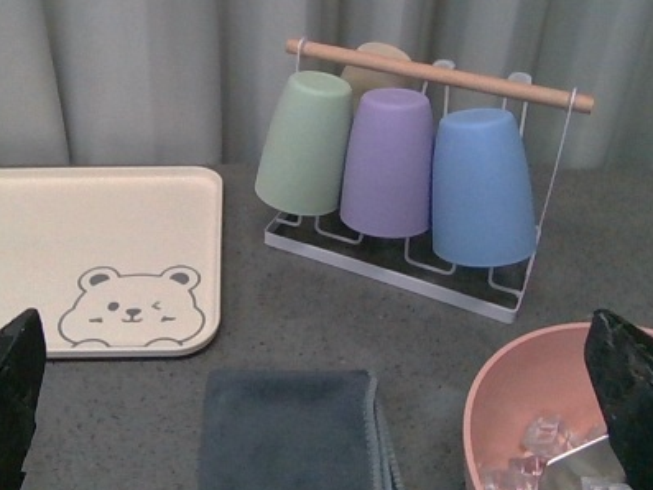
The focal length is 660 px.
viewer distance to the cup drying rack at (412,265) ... 57.6 cm
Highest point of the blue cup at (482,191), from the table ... 16.6 cm
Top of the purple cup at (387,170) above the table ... 16.6 cm
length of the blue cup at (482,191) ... 11.8 cm
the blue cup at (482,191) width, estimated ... 7.1 cm
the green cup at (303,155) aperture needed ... 7.0 cm
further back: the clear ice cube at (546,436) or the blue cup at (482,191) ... The blue cup
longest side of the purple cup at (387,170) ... 11.7 cm
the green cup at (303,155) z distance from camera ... 54.3 cm
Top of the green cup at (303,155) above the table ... 16.6 cm
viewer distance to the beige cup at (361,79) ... 57.5 cm
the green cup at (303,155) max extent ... 12.3 cm
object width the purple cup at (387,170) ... 6.6 cm
